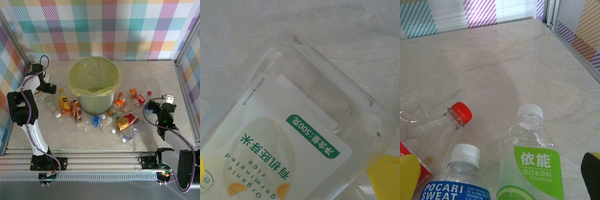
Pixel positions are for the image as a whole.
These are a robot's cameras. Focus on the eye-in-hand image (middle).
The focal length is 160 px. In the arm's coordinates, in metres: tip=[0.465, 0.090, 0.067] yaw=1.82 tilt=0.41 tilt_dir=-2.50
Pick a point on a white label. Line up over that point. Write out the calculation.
White label: at (277, 146)
Spot straight below the gripper: (284, 162)
Error right in the picture ≈ -0.004 m
Error up in the picture ≈ 0.010 m
Picture right, in the arm's axes = (cos(yaw), sin(yaw)) = (cos(1.82), sin(1.82)) = (-0.247, 0.969)
Picture up, in the arm's axes = (-sin(yaw), cos(yaw)) = (-0.969, -0.247)
Move = error right · picture right + error up · picture up = -0.004 · (-0.247, 0.969) + 0.010 · (-0.969, -0.247) = (-0.009, -0.006) m
Target = tip + move = (0.465, 0.090) + (-0.009, -0.006) = (0.456, 0.084) m
Length of the move = √((-0.009)² + (-0.006)²) = 0.011 m
Lined up before moving (within 0.02 m)? 0.011 < 0.02, so yes
